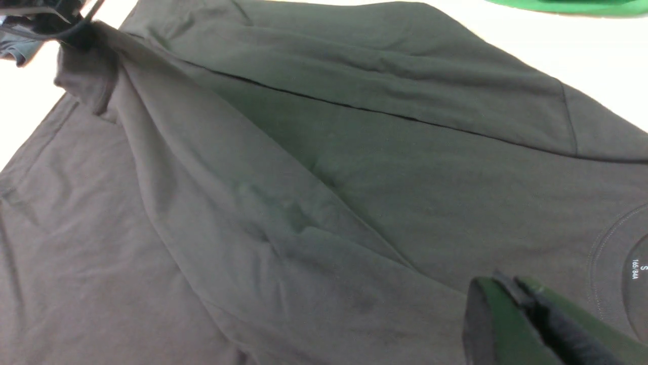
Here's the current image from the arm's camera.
How far does pixel (469, 167) lie from the point of view of this shot, in millimeters? No need to be exact. Digits only.
441
How far does the collar at pixel (602, 253) lie from the point of view of this shot, in millimeters? No need to be exact. Digits only.
384
How far does pixel (100, 68) lie from the point of view of this shot, in millimeters? No need to be exact. Digits only.
513
How far does pixel (184, 215) lie from the point of view of this shot, in millimeters? No need to be exact. Digits only.
442
How far does pixel (327, 60) lie from the point of view of this shot, in millimeters? No need to be exact. Digits only.
536
How far does pixel (341, 262) lie from the point of view of this shot, in millimeters? No need to be exact. Digits only.
401
Checking: how far is pixel (48, 343) from my camera right now, in millimeters? No need to be exact. Digits only.
393
Range to pixel (68, 235), in millimeters? No need to be exact. Digits only.
438
